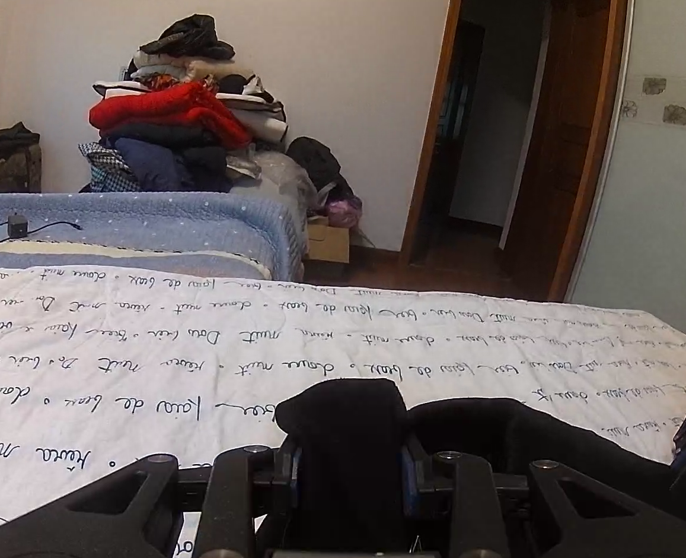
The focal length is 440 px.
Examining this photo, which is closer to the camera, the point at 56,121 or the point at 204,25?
the point at 204,25

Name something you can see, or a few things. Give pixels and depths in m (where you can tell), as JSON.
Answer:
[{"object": "blue bedspread", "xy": [150, 222], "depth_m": 0.926}, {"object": "open wooden doorway", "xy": [483, 127], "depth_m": 3.927}, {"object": "pants", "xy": [340, 412]}]

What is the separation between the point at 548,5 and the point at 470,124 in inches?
63.09

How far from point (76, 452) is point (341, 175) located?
2179 millimetres

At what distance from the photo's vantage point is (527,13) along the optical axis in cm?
290.5

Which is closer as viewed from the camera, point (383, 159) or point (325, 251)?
point (325, 251)

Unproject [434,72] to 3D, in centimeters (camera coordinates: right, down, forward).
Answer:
(52.4, -121.8, 235.4)

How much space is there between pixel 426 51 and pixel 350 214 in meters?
1.099

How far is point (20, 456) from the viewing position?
0.748 feet

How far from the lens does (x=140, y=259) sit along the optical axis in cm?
69.1

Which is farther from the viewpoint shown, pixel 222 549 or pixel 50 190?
pixel 50 190

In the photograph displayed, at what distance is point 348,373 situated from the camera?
0.414 m

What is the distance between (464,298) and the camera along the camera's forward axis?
66.0 centimetres

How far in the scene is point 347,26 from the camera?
2181 mm

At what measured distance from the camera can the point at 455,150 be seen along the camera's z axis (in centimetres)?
410.0

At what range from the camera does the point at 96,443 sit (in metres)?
0.263

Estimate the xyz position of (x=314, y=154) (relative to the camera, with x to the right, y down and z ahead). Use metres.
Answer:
(-0.149, -0.653, 2.255)

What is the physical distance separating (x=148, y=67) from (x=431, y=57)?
153.7 cm
